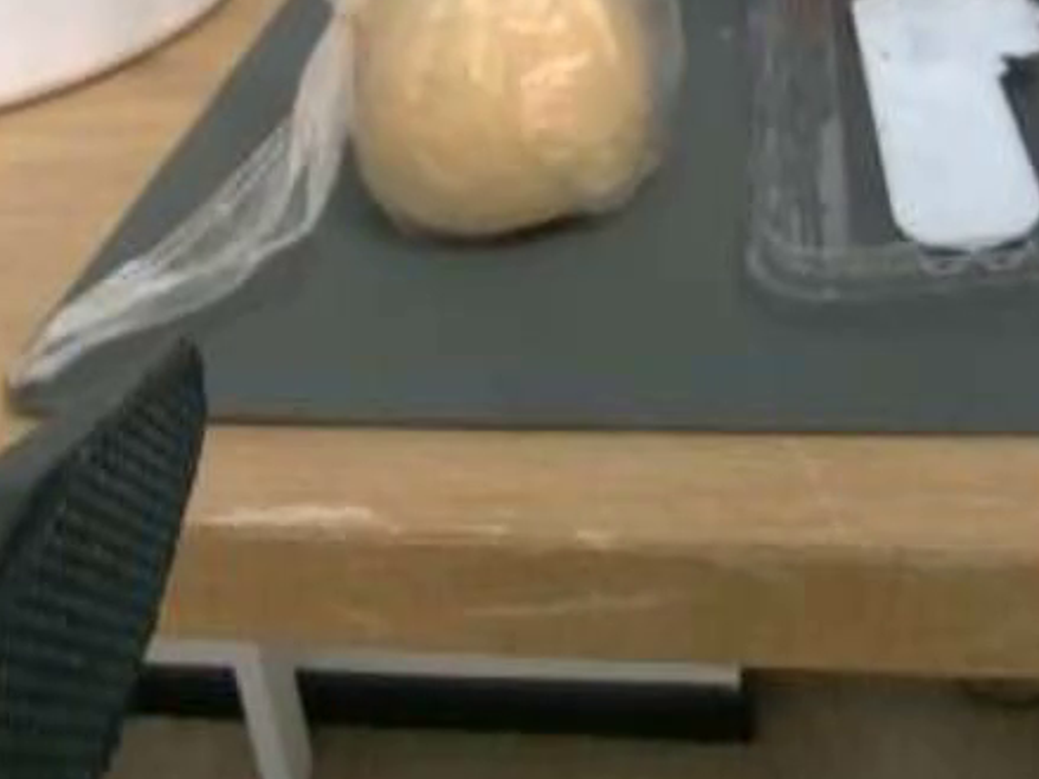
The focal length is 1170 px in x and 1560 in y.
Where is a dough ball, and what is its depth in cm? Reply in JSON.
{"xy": [510, 72], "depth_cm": 27.2}
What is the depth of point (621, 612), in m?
0.214
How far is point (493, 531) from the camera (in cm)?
21.4
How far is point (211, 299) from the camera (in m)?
0.270
